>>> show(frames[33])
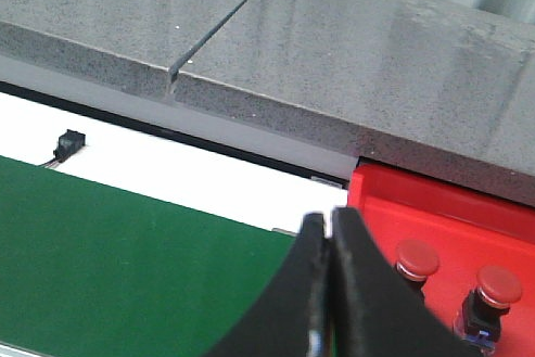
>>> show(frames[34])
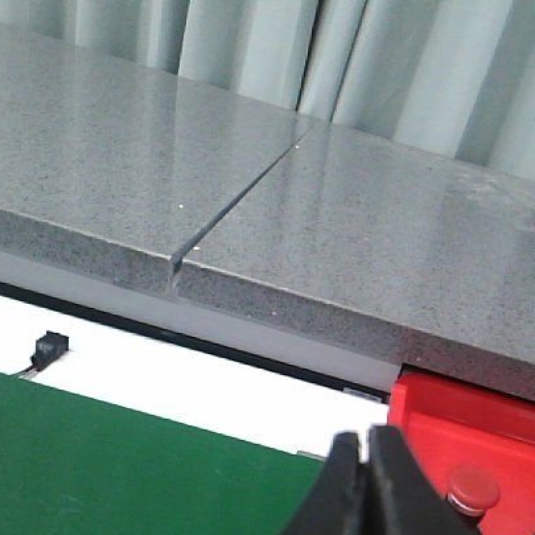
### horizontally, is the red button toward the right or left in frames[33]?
right

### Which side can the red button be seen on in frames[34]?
right

